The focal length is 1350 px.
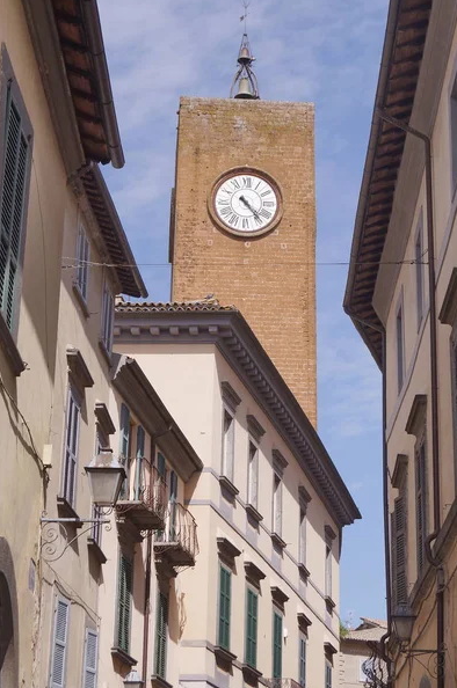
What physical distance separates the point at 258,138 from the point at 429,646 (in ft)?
98.7

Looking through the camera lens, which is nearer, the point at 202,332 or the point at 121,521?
the point at 121,521

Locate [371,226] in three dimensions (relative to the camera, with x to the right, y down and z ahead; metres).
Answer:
(2.19, -1.80, 20.70)

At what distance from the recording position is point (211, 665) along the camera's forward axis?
26.8 metres

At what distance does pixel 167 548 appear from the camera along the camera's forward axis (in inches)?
978

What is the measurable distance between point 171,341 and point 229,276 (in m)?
12.8

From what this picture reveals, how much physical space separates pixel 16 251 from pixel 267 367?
20.1 m

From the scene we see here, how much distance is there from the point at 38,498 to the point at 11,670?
185 cm

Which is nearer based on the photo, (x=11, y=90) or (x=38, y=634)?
(x=11, y=90)

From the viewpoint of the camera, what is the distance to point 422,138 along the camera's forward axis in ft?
55.5

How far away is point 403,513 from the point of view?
775 inches

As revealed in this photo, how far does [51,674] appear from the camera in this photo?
16.4 m

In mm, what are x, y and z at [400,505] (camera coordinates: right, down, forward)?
(2530, 2377, 19877)

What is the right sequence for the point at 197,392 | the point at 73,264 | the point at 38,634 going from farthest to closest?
the point at 197,392
the point at 73,264
the point at 38,634

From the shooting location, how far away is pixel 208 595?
27.0 meters

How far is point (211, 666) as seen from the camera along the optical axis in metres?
26.8

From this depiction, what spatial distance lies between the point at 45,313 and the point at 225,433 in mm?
16183

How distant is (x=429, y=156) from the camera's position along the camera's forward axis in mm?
16717

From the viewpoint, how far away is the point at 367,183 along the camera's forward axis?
1928 cm

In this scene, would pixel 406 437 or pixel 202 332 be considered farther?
pixel 202 332

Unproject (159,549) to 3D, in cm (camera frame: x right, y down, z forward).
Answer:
(-127, 378, 2486)

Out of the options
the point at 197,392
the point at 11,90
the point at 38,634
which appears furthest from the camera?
the point at 197,392

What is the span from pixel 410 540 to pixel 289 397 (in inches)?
583
